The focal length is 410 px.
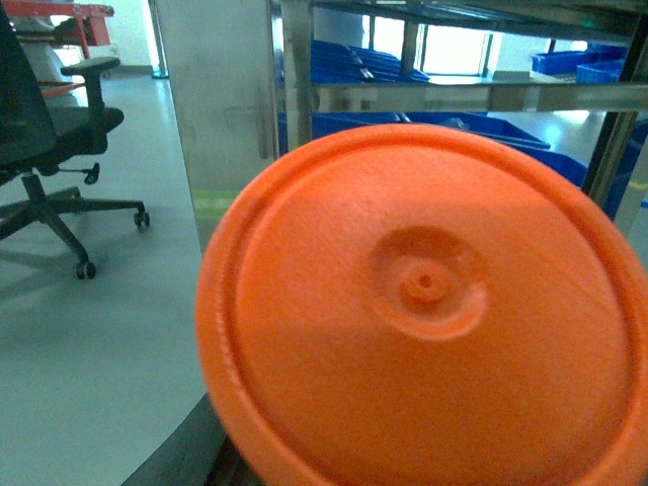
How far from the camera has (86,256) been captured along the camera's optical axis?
1.273m

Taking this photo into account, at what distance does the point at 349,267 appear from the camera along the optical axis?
70 mm

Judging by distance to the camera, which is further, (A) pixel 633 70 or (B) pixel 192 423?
(A) pixel 633 70

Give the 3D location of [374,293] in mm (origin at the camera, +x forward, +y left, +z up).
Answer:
(69, -7, -7)

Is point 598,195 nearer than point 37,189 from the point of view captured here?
Yes

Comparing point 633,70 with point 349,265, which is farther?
point 633,70

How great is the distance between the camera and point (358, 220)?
0.071 m

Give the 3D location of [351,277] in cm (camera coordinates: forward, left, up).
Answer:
(6.9, -0.3, -0.4)

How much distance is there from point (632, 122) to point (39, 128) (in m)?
1.396

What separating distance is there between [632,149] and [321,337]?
0.870 metres

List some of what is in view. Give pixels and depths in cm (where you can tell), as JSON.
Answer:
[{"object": "orange round disc", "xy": [425, 315], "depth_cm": 6.7}, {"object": "grey floor", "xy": [92, 366]}, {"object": "black office chair", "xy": [51, 152], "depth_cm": 114.8}]

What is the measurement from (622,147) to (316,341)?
0.887 m

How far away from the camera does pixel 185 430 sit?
73 mm

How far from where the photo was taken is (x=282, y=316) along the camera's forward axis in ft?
0.224

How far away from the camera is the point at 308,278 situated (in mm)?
70

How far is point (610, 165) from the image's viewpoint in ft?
2.526

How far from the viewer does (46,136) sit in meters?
1.120

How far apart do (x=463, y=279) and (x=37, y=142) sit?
137.0cm
